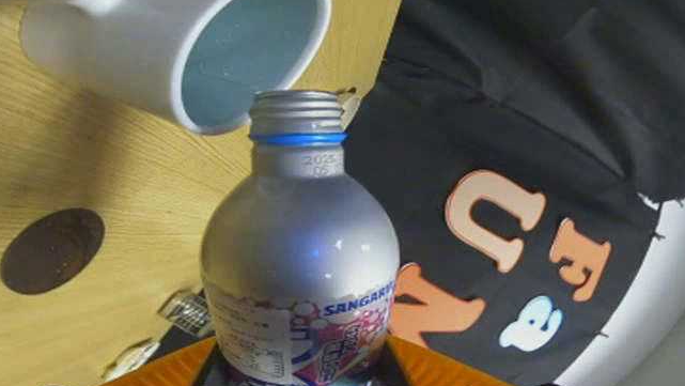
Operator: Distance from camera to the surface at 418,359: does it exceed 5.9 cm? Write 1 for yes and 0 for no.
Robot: 1
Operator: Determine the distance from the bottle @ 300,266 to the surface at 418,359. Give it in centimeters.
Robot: About 6.9 cm.
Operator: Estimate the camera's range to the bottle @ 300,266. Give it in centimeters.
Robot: About 9.1 cm.
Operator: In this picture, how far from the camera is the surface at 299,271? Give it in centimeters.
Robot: About 9.0 cm.
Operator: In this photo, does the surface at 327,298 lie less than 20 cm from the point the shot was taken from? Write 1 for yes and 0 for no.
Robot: 1
